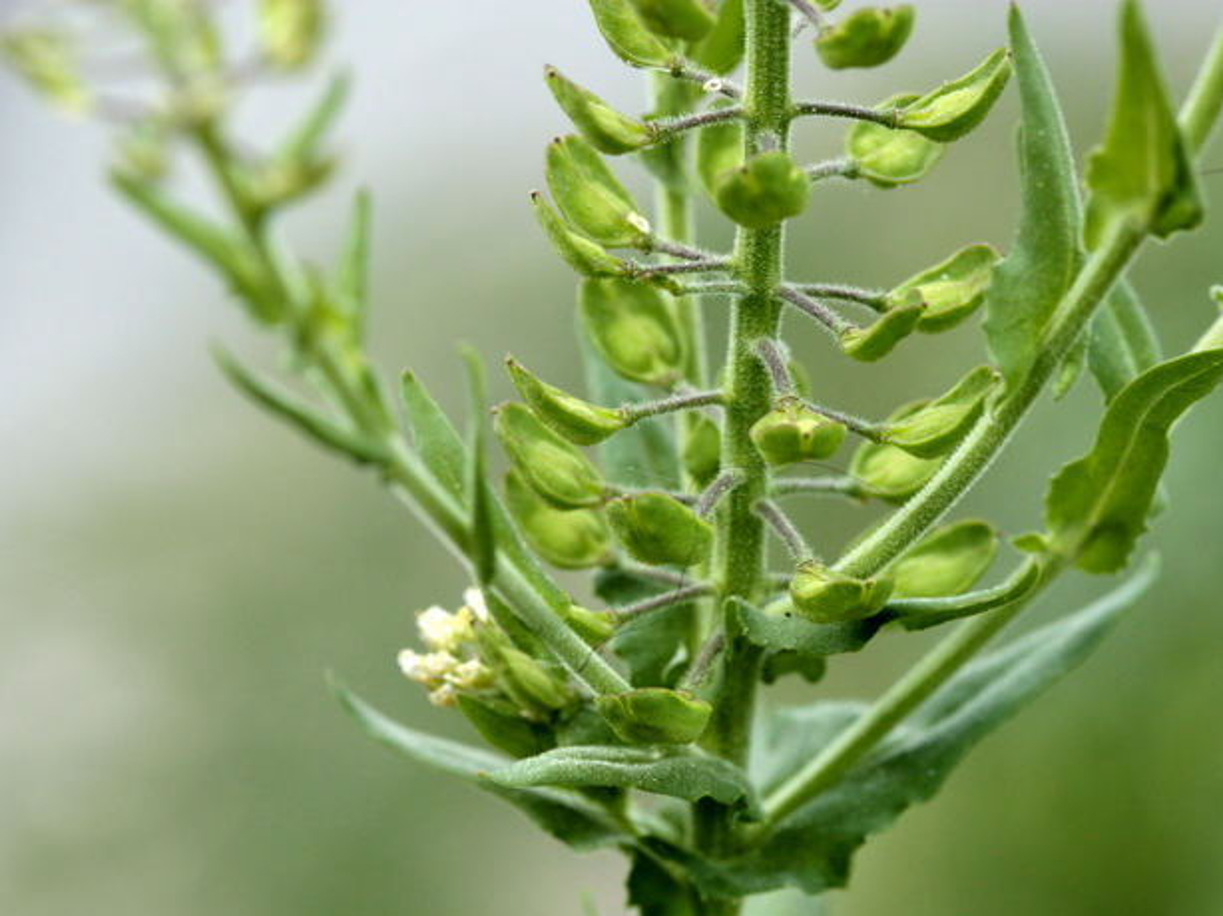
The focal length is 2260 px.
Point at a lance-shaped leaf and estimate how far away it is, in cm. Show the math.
Position in the image: (915, 755)
Edge pixels: (712, 891), (1154, 572)
Size in pixels = sqrt((1154 - 712)**2 + (891 - 572)**2) = 545 px
Real size ~ 2.8 cm
Distance from the camera = focal length * real size / size in pixels = 2260 * 2.8 / 545 = 11.6 cm
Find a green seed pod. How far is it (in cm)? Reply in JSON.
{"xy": [656, 715], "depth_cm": 10.1}
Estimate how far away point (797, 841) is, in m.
0.113
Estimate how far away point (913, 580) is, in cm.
11.1
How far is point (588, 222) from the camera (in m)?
0.102
